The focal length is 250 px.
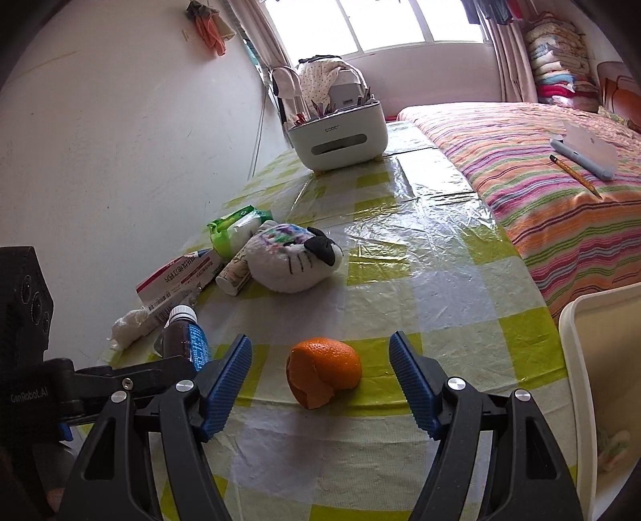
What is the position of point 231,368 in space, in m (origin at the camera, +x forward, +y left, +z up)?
(0.092, 0.037, -0.039)

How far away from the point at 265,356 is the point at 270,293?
7.5 cm

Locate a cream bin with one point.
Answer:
[601,401]

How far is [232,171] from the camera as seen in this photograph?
3.254ft

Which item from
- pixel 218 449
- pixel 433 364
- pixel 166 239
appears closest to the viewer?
pixel 433 364

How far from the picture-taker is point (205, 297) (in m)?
0.281

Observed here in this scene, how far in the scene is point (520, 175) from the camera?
254 millimetres

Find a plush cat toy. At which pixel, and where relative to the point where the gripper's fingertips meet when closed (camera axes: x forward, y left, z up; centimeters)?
[293,257], offset (7.1, 2.4, 4.9)

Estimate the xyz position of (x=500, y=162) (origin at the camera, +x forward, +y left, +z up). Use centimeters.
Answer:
(30.1, -30.1, 18.4)

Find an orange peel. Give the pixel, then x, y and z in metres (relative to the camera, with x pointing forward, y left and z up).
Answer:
(323,371), at (0.125, -0.002, -0.053)

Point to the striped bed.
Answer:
(541, 180)

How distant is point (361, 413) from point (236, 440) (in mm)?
86

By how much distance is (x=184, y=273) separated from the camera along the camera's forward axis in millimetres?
291

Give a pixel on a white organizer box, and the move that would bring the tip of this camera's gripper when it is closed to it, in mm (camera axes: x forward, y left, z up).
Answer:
[339,136], offset (297, -35, 299)

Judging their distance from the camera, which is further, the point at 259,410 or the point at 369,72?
the point at 369,72

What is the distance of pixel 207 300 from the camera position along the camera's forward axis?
0.904 feet

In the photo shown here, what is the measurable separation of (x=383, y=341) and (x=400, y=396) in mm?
43

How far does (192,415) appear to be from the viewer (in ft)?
0.207

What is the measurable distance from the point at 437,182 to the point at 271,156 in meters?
1.249

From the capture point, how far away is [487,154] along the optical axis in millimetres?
342

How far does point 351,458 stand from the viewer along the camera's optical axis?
10.4 centimetres

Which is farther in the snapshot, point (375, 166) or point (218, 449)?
point (375, 166)
